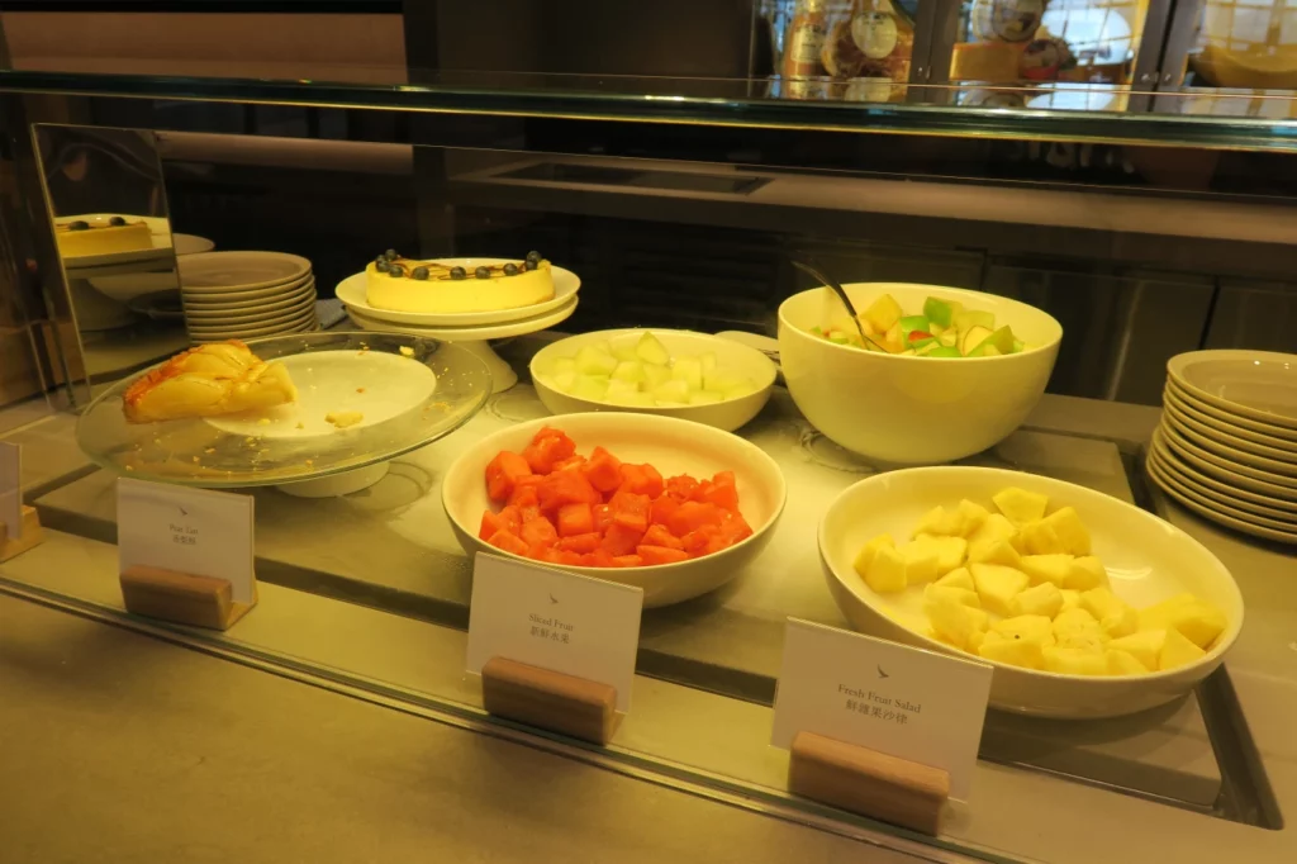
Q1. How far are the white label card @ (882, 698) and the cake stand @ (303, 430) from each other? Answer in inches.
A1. 21.8

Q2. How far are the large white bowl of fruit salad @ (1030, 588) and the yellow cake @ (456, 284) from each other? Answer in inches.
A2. 24.2

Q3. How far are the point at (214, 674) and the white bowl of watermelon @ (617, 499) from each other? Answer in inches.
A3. 12.5

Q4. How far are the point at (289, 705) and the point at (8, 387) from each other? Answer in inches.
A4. 23.3

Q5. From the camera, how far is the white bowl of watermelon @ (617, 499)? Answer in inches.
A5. 36.9

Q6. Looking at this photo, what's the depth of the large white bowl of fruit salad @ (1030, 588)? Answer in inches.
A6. 34.8

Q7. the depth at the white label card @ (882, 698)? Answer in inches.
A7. 29.7

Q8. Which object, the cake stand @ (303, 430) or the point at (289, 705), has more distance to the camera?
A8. cake stand @ (303, 430)

